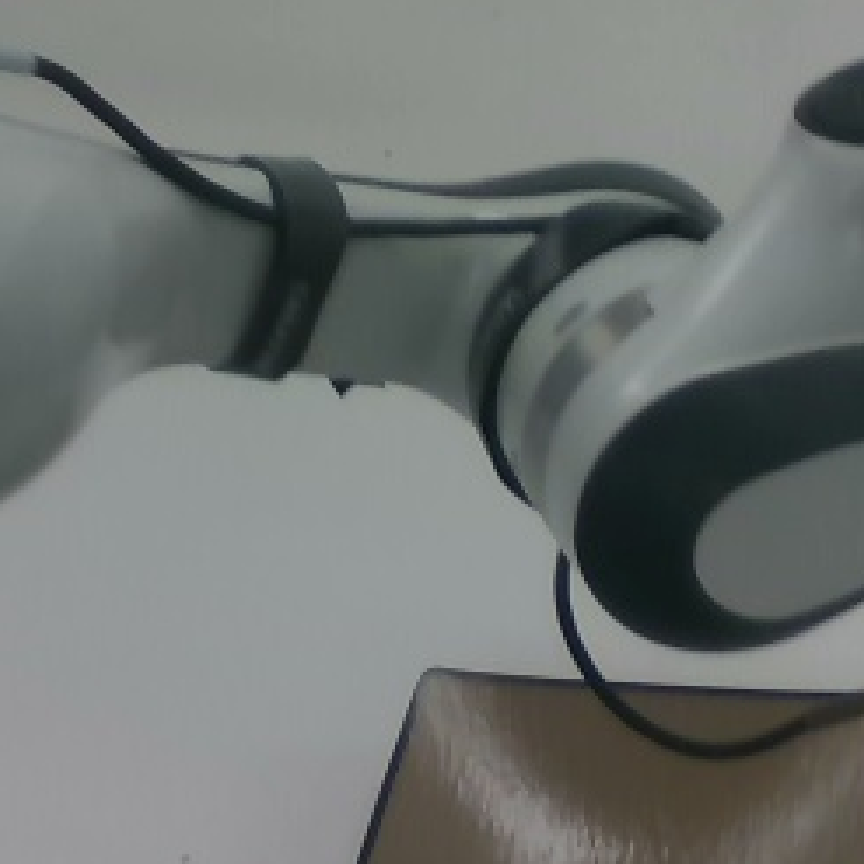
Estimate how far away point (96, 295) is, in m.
0.51
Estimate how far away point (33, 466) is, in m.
0.52
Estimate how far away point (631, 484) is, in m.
0.54
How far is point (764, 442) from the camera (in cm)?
53.3
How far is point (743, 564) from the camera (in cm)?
54.3
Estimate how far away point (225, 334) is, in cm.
61.6
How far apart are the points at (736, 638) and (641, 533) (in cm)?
4.3
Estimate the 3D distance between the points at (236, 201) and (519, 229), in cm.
9.0
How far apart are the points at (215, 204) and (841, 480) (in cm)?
18.6
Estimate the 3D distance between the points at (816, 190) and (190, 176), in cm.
16.9
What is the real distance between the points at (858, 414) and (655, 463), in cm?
5.2
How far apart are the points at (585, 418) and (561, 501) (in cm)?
2.4
